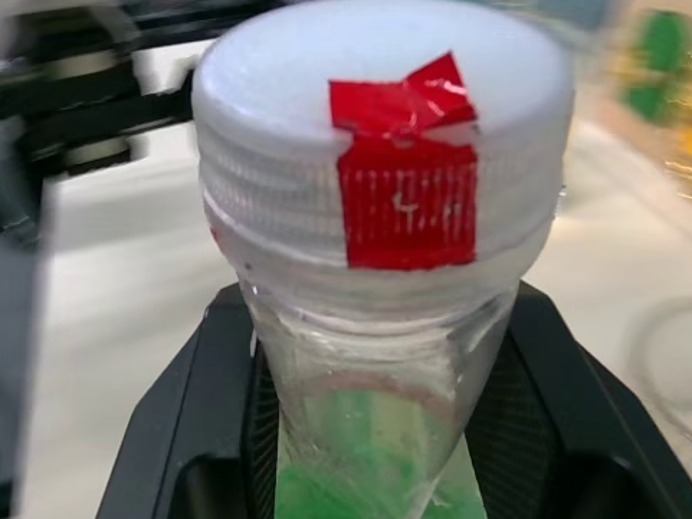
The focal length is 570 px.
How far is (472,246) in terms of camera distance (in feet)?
0.184

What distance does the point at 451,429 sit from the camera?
7.2 cm

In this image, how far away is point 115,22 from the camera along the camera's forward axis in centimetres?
19.0

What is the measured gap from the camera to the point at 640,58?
0.405 m

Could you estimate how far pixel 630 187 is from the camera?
0.408m

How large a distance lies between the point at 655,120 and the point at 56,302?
415 mm

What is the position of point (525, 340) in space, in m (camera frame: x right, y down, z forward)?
(0.021, 0.010, 0.069)

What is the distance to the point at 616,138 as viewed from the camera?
44.9 centimetres

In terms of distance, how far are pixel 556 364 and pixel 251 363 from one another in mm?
35

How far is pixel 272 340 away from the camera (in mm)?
65

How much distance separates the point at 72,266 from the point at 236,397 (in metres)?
0.322

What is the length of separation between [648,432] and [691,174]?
38.7 cm

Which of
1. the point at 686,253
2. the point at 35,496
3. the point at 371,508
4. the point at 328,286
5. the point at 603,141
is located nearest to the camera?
the point at 328,286

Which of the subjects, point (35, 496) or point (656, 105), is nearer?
point (35, 496)

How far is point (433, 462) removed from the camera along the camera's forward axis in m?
0.076

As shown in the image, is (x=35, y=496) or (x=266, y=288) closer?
(x=266, y=288)

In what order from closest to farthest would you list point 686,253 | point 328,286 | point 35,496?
point 328,286
point 35,496
point 686,253

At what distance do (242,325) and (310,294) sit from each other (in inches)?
0.63

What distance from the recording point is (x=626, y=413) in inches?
2.48

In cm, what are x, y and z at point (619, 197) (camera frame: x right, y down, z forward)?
(18.9, -4.3, 40.1)

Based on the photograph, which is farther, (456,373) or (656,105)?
(656,105)

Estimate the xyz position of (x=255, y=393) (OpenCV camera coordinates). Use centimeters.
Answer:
(-1.0, 1.5, 6.2)
